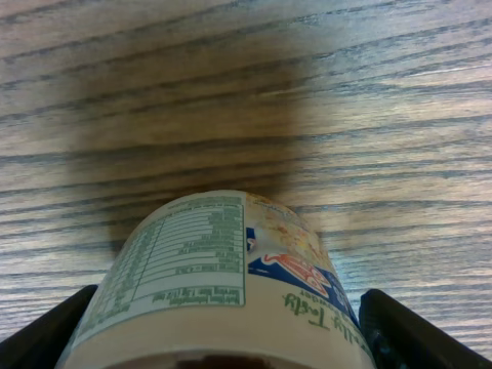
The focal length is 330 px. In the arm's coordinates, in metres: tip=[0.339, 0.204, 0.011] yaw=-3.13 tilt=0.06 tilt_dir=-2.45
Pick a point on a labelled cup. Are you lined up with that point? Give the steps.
Labelled cup: pixel (216, 257)
Spot straight below the gripper: (240, 269)
Offset right in the picture ≈ -0.006 m
Offset up in the picture ≈ 0.027 m
Picture right, in the arm's axes = (cos(yaw), sin(yaw)) = (cos(-3.13), sin(-3.13)) = (-1.000, -0.012)
Picture up, in the arm's axes = (-sin(yaw), cos(yaw)) = (0.012, -1.000)
Move = offset right × picture right + offset up × picture up = -0.006 × (-1.000, -0.012) + 0.027 × (0.012, -1.000) = (0.006, -0.027) m
Goal = tip + move = (0.339, 0.204) + (0.006, -0.027) = (0.345, 0.177) m
Distance to move = √(0.006² + (-0.027)²) = 0.028 m
Lined up (within 0.02 m)? 0.028 ≥ 0.02, so no
